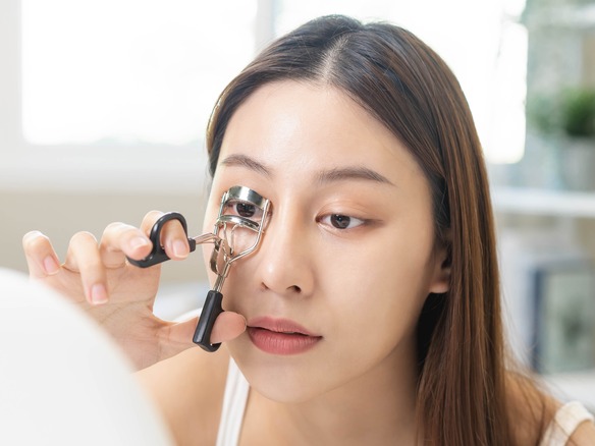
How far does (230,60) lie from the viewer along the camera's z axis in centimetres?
289

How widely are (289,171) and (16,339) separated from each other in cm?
58

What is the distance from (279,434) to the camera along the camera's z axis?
1.25 m

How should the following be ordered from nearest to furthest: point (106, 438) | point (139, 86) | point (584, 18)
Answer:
point (106, 438) → point (584, 18) → point (139, 86)

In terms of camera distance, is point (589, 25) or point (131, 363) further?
point (589, 25)

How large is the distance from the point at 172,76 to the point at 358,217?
1.99m

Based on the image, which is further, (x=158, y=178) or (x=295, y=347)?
(x=158, y=178)

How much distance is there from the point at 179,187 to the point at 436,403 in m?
1.67

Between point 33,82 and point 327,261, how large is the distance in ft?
6.32

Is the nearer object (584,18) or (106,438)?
(106,438)

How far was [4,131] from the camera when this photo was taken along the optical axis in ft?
8.43

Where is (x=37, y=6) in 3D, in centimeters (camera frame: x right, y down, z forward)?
(-81, -67, 259)

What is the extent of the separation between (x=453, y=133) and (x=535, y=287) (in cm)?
145

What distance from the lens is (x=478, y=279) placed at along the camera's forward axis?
1101mm

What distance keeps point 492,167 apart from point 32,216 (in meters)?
1.37

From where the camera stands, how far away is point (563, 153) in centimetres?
238

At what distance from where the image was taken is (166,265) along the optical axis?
263cm

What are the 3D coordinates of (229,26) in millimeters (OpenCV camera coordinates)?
(-235, -680, 2883)

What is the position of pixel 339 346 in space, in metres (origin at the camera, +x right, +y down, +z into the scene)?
(0.05, 0.14, 0.96)

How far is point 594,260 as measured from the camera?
258 centimetres

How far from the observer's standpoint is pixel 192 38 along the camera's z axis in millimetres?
2843

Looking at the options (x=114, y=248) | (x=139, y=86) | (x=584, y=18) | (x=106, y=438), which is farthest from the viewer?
(x=139, y=86)

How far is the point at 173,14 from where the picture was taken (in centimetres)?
280
